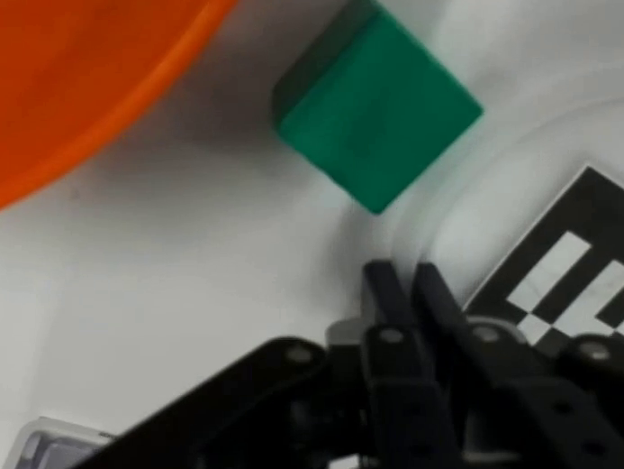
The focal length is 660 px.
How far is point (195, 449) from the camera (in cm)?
9.5
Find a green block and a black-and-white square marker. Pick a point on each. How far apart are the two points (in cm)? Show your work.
Green block: pixel (375, 107), depth ≈ 12.2 cm
Black-and-white square marker: pixel (607, 271), depth ≈ 17.4 cm
Offset across the image ≈ 7.6 cm
Depth offset = 17.4 − 12.2 = 5.2 cm
Distance = √(offset across the image² + depth offset²) = √(7.6² + 5.2²) = 9.2 cm
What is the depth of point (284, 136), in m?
0.12
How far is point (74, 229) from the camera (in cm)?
16.8
